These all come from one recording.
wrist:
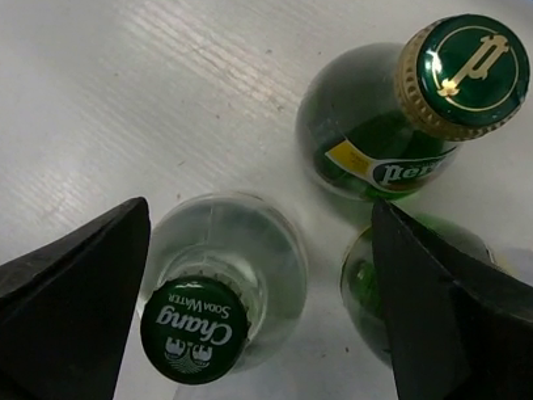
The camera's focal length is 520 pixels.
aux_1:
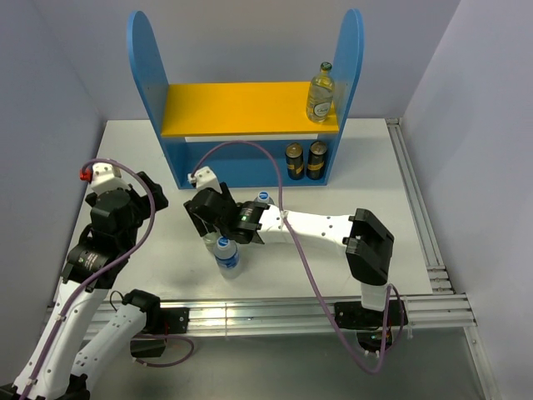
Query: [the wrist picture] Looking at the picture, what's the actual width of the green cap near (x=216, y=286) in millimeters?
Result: roughly 26 mm
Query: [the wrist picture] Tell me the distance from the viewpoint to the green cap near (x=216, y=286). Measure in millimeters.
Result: roughly 128 mm
